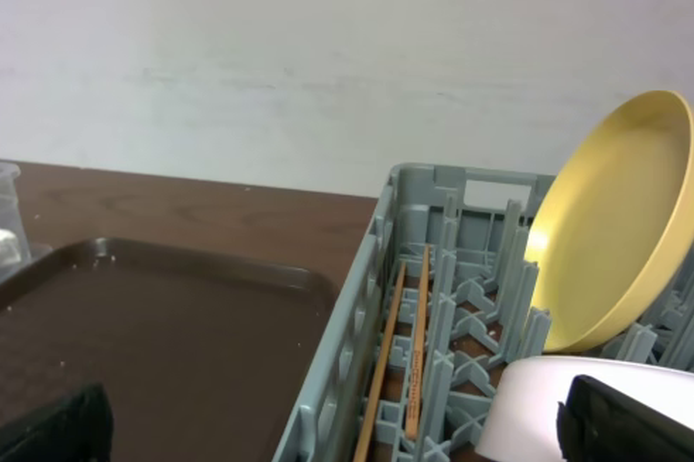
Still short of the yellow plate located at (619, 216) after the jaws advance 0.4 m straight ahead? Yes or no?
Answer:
no
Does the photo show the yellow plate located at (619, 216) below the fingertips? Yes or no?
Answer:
no
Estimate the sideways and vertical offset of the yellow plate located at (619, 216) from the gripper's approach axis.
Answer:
right: 0.197 m, then down: 0.035 m
